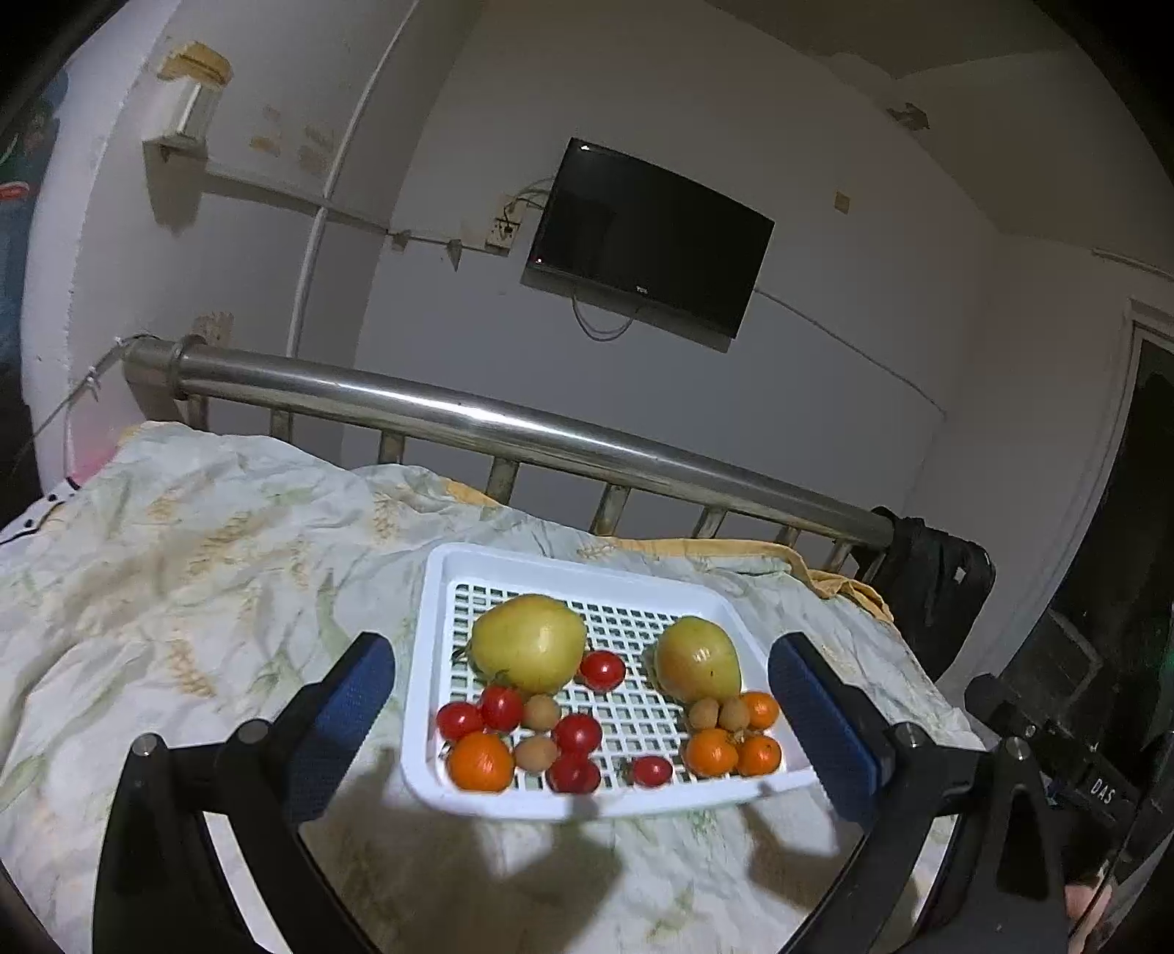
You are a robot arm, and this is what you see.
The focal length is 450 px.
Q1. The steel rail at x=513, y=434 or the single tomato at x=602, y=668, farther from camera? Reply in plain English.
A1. The steel rail is the farther one.

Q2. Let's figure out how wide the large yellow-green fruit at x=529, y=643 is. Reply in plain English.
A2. 7.6 centimeters, roughly.

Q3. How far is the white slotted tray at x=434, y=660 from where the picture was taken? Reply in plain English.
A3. Its depth is about 27.9 centimeters.

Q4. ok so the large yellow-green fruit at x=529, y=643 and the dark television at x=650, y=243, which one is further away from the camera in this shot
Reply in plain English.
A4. The dark television is farther.

